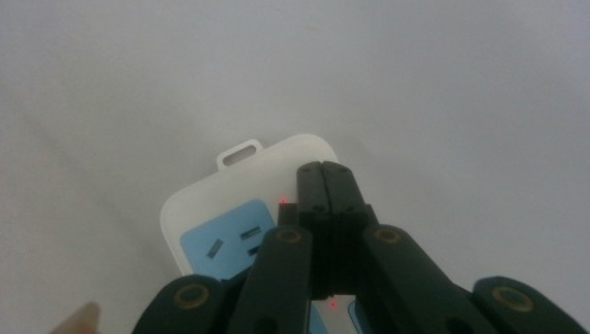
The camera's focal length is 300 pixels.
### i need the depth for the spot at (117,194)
0.14 meters.

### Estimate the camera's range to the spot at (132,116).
0.14 meters.

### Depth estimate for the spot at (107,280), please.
0.14 meters.

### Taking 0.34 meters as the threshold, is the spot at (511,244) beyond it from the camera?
No.

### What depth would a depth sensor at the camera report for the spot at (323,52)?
0.14 meters.

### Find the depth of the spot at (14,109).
0.14 meters.

